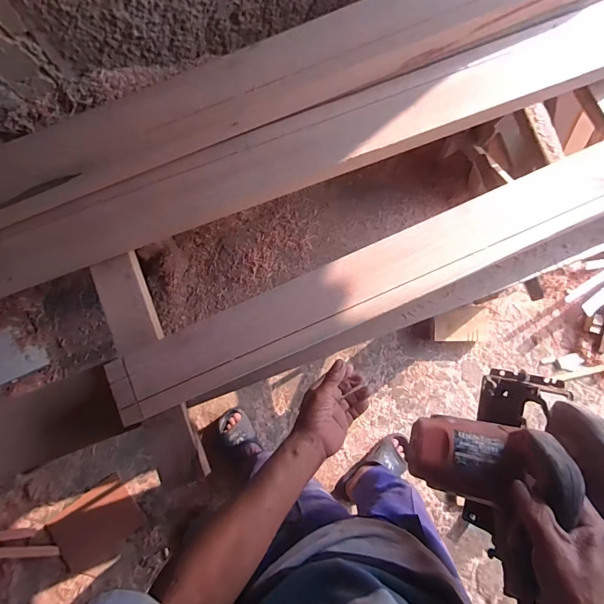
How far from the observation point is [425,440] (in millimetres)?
469

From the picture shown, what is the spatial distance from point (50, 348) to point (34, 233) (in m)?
0.926

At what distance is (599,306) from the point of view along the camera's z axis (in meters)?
1.257

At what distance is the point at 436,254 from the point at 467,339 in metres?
0.786

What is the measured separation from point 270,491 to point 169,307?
3.510 ft

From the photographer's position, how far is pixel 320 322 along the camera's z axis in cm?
62.1

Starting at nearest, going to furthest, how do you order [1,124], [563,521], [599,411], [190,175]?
1. [563,521]
2. [190,175]
3. [1,124]
4. [599,411]

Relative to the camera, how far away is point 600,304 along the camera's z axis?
1.254m

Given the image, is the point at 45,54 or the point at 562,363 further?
the point at 562,363

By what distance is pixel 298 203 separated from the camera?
57.74 inches

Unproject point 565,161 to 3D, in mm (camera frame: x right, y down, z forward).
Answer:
(438, -233, 630)

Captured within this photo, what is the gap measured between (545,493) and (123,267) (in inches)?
28.18

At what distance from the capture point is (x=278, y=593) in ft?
1.293

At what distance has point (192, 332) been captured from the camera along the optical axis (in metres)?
0.642

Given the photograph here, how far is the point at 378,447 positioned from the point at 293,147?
1.041m

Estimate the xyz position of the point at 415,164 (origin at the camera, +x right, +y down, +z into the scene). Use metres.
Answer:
(0.428, -0.517, 1.428)

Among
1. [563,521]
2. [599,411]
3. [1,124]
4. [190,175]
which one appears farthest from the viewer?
[599,411]

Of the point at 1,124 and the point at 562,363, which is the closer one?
the point at 1,124

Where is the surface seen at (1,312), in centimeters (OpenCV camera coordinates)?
(-108.4, 3.8, 136.8)

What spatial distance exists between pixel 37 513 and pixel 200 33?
1.568m

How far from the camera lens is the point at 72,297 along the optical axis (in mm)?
1460

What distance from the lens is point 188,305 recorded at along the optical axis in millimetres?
1423

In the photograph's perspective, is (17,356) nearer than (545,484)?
No
